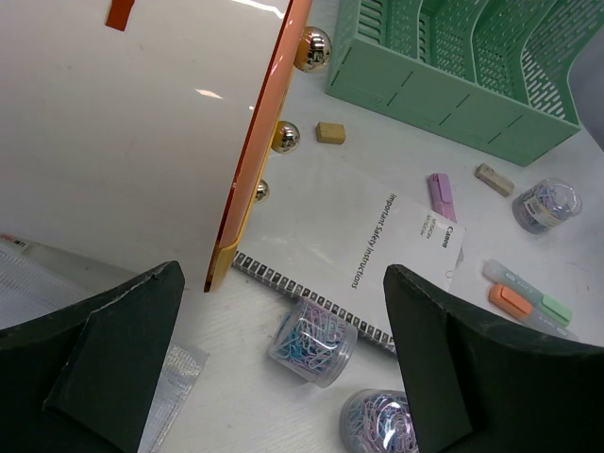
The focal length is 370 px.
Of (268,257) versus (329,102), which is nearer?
(268,257)

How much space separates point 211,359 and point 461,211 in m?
0.35

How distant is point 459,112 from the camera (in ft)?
1.58

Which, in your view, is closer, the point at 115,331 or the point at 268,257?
the point at 115,331

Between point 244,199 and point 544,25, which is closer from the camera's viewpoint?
point 244,199

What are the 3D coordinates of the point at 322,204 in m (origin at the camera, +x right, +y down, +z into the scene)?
(0.030, -0.028, 0.406)

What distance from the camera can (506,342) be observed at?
70mm

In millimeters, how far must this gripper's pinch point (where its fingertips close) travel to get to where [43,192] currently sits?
111

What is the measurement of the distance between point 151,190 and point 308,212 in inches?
9.91

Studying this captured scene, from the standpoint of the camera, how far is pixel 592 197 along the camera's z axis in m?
0.57

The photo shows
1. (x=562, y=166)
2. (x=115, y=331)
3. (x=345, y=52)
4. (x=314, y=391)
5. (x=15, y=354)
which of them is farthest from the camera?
(x=562, y=166)

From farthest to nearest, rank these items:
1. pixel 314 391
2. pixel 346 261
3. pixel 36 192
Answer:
pixel 346 261 → pixel 314 391 → pixel 36 192

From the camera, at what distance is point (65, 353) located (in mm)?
76

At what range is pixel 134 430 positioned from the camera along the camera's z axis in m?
0.11

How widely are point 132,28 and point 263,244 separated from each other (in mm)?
246

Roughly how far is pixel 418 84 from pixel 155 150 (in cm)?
39.8

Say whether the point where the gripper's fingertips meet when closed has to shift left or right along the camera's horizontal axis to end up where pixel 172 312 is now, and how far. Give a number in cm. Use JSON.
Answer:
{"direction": "left", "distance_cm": 4.1}

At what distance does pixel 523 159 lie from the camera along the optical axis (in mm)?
535

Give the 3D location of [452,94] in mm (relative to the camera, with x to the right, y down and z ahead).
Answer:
(196, -168, 456)

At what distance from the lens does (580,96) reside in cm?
69.7

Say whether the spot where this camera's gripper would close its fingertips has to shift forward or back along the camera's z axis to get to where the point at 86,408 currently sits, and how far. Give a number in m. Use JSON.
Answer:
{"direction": "back", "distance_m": 0.066}

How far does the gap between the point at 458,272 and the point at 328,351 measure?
0.22 meters

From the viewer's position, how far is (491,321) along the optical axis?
3.42 inches

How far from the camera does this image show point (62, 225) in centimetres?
18.3

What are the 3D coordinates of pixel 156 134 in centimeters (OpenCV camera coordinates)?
(-5.3, -3.7, 14.1)

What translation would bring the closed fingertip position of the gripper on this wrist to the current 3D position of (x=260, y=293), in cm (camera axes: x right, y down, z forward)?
(-2.7, 4.3, 19.9)

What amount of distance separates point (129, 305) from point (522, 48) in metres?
0.67
